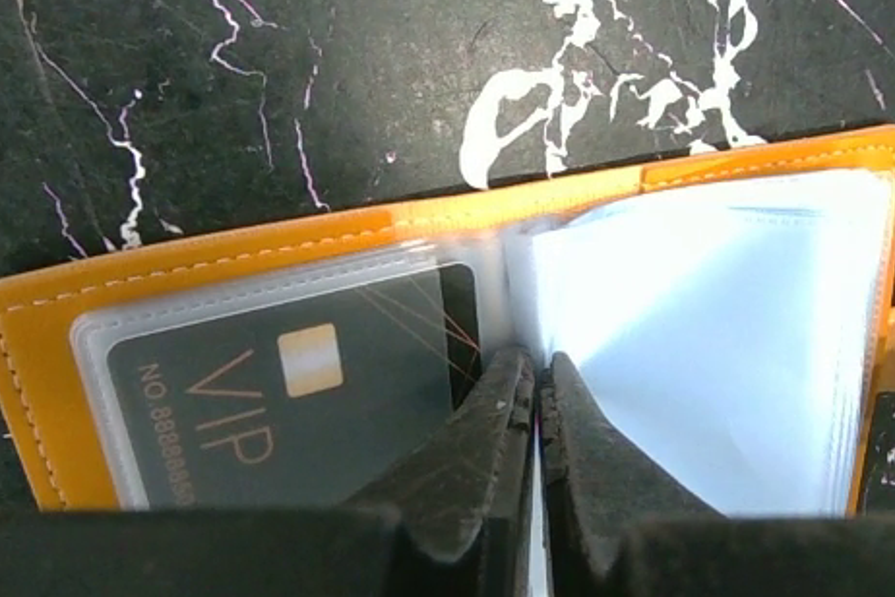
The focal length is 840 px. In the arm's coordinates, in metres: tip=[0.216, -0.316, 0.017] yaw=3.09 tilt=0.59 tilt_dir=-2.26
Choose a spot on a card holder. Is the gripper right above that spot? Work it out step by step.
Card holder: at (696, 270)
Going straight down, the gripper lands at: (526, 358)
Offset right in the picture: about 0.029 m
Offset up in the picture: about 0.016 m
Picture right, in the arm's axes = (cos(yaw), sin(yaw)) = (cos(3.09), sin(3.09)) = (-0.999, 0.052)
Picture up, in the arm's axes = (-sin(yaw), cos(yaw)) = (-0.052, -0.999)
Move = offset right * picture right + offset up * picture up = 0.029 * (-0.999, 0.052) + 0.016 * (-0.052, -0.999) = (-0.030, -0.014) m
Goal = tip + move = (0.216, -0.316) + (-0.030, -0.014) = (0.186, -0.330) m
Distance to move = sqrt((-0.030)^2 + (-0.014)^2) = 0.033 m
Lined up (within 0.02 m)? 0.033 >= 0.02, so no
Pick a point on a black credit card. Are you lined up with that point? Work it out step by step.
Black credit card: at (279, 396)
Going straight down, the gripper lands at: (526, 358)
Offset right in the picture: about -0.043 m
Offset up in the picture: about 0.006 m (measured parallel to the ground, though from here the point appears below the landing spot)
Picture right, in the arm's axes = (cos(yaw), sin(yaw)) = (cos(3.09), sin(3.09)) = (-0.999, 0.052)
Picture up, in the arm's axes = (-sin(yaw), cos(yaw)) = (-0.052, -0.999)
Move = offset right * picture right + offset up * picture up = -0.043 * (-0.999, 0.052) + 0.006 * (-0.052, -0.999) = (0.043, -0.008) m
Goal = tip + move = (0.216, -0.316) + (0.043, -0.008) = (0.259, -0.324) m
Distance to move = sqrt(0.043^2 + (-0.008)^2) = 0.044 m
Lined up (within 0.02 m)? 0.044 >= 0.02, so no
